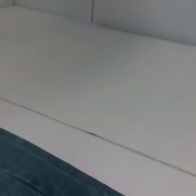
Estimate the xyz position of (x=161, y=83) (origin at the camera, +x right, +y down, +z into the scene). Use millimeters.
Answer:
(146, -34, 580)

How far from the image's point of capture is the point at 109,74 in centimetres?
60.2

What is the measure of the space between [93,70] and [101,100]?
13.7 centimetres

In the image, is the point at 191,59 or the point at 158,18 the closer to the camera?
the point at 191,59

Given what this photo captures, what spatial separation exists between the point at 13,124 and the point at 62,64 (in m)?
0.26

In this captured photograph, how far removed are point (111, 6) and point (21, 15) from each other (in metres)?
0.36

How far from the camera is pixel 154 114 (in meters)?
0.46

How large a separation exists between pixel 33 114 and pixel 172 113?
0.25 meters

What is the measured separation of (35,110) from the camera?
443mm

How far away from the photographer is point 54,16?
102.4 centimetres

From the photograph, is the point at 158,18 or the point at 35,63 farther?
the point at 158,18

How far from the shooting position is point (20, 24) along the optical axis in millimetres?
902

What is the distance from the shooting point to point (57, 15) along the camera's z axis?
100.5 cm

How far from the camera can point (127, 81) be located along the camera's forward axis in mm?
575

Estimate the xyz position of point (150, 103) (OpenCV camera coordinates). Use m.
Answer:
(0.103, 0.011, 0.496)

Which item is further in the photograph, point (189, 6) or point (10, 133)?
point (189, 6)

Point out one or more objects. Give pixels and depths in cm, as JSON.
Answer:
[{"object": "tiled wall", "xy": [144, 19], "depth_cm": 86.2}]

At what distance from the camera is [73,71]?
23.53 inches
